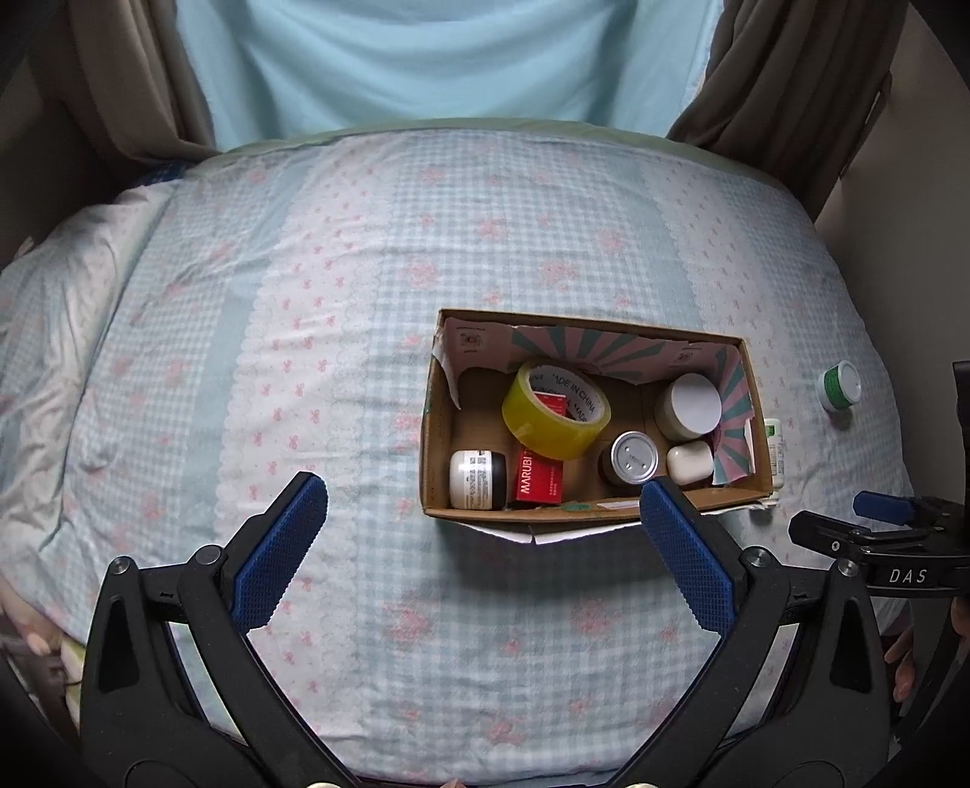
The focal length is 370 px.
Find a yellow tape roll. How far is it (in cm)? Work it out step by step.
Location: (553, 436)
Endpoints: (510, 389), (599, 433)
Size in pixels = √((599 - 510)² + (433 - 389)²) = 99 px
True size ≈ 8.8 cm
Distance from the camera = focal length · true size / size in pixels = 370 · 8.8 / 99 = 32.9 cm
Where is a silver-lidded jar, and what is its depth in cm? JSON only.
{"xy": [628, 464], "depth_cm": 33.0}
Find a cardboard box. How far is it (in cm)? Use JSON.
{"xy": [479, 351], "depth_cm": 37.0}
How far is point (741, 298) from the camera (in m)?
0.46
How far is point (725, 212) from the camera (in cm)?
54.2
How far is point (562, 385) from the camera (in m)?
0.38
